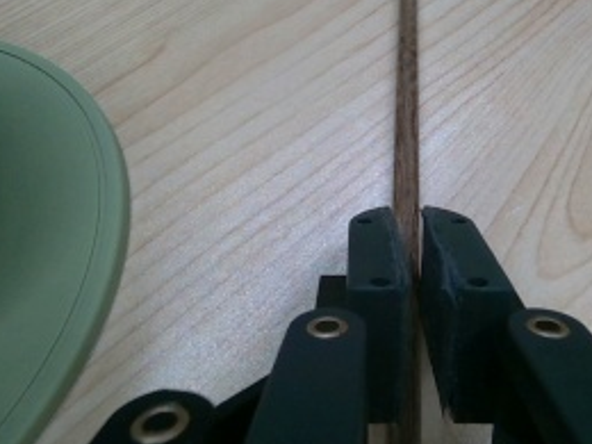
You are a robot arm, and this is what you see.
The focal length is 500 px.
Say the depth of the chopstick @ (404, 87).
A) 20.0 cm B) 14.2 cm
B

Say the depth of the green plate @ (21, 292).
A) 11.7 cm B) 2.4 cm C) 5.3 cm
A

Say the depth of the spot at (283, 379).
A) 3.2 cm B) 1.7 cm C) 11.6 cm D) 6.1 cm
D

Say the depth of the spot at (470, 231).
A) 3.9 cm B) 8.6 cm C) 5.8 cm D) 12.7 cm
B

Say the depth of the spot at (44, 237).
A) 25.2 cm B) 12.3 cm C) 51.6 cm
B

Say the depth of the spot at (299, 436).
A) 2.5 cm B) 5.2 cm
B

